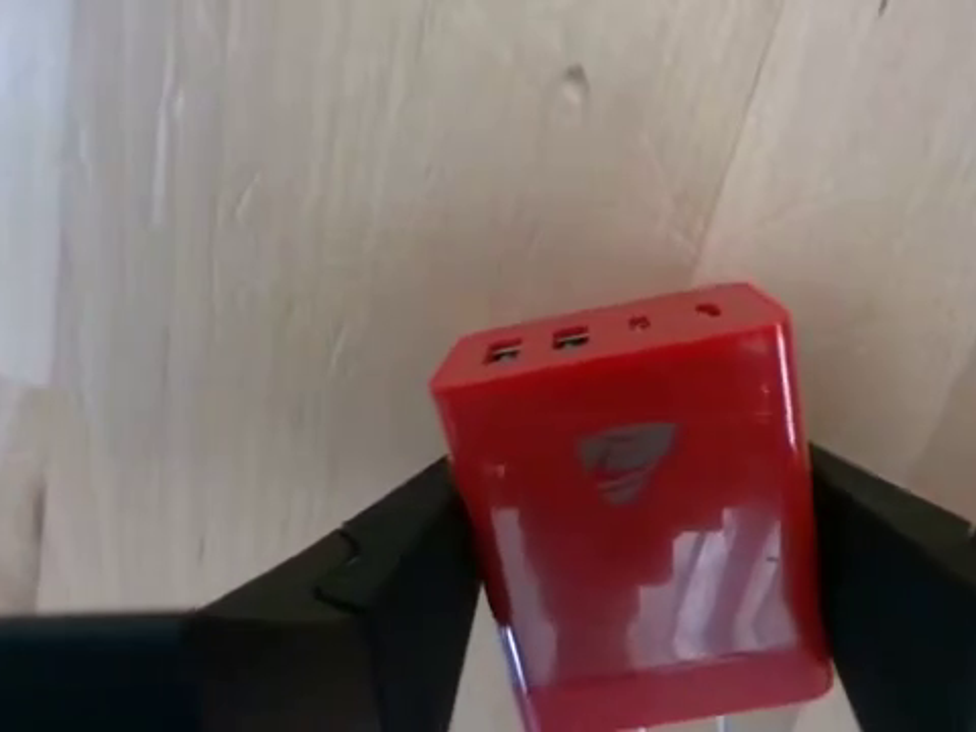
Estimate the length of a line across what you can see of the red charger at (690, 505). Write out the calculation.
Real size ≈ 4.2 cm
Edges: (479, 542), (809, 485)
Apparent size = √((809 − 479)² + (542 − 485)²) = 335 px
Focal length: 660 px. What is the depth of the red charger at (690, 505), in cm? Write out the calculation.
Depth = focal length × real size / apparent size = 660 × 4.2 / 335 = 8.3 cm
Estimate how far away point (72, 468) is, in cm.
10.5
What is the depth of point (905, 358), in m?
0.10
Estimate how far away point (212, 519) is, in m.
0.11
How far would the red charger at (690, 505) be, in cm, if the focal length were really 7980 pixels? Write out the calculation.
Depth = focal length × real size / apparent size = 7980 × 4.2 / 335 = 100.0 cm
